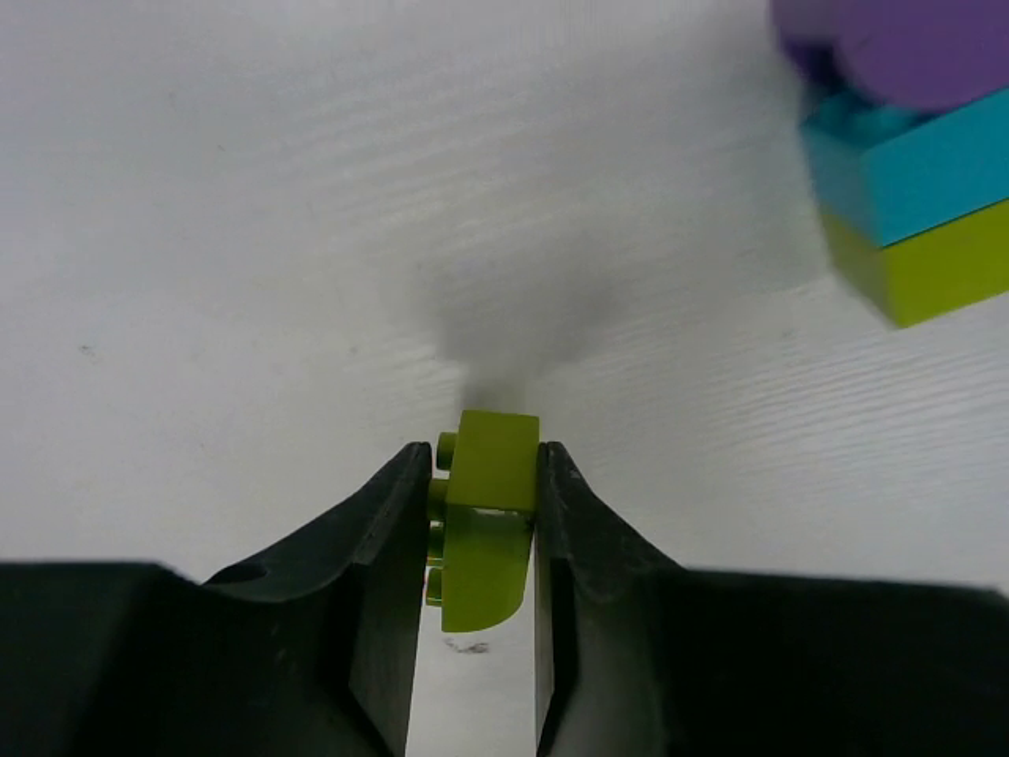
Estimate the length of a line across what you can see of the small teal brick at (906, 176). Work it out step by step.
Real size: about 2.2 cm
Edge pixels: (904, 110), (908, 237)
Size in pixels = sqrt((908 - 904)^2 + (237 - 110)^2) = 127 px
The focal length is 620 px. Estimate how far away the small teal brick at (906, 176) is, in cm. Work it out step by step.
Depth = focal length * real size / size in pixels = 620 * 2.2 / 127 = 10.7 cm
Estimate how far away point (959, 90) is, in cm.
10.1
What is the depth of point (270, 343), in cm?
16.8
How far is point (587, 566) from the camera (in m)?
0.077
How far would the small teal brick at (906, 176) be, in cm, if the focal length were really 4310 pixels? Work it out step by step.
Depth = focal length * real size / size in pixels = 4310 * 2.2 / 127 = 74.7 cm
